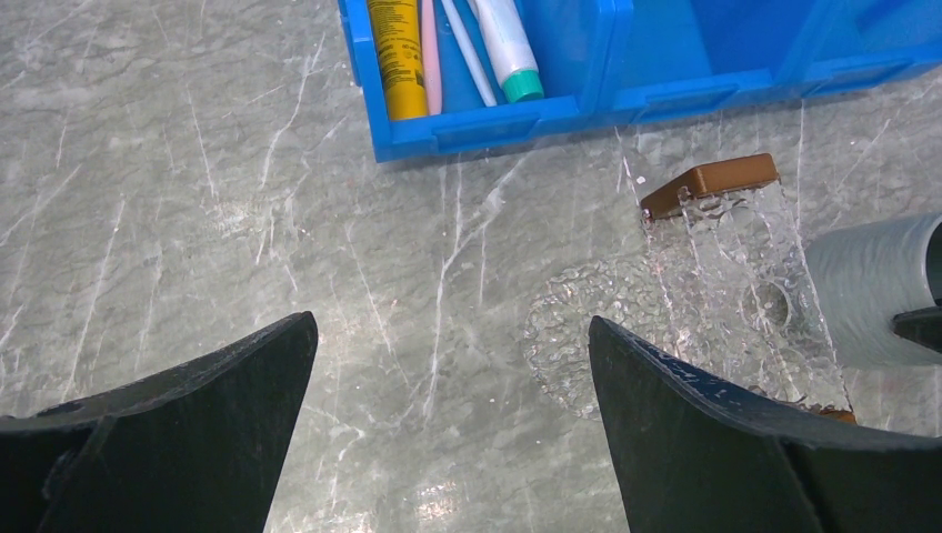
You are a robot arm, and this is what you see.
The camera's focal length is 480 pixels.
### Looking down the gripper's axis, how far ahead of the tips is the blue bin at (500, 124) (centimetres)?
19.8 cm along the approach axis.

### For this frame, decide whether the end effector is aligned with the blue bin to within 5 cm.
no

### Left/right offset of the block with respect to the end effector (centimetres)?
Roughly 15.9 cm right.

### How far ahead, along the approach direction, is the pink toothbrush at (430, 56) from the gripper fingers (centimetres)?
Still 27.5 cm.

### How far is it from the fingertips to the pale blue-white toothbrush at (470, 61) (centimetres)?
Looks like 27.8 cm.

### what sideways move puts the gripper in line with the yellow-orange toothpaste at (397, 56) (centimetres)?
About 4.8 cm left, I think.

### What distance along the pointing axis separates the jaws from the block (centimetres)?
15.6 cm along the approach axis.

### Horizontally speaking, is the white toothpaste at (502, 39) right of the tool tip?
yes

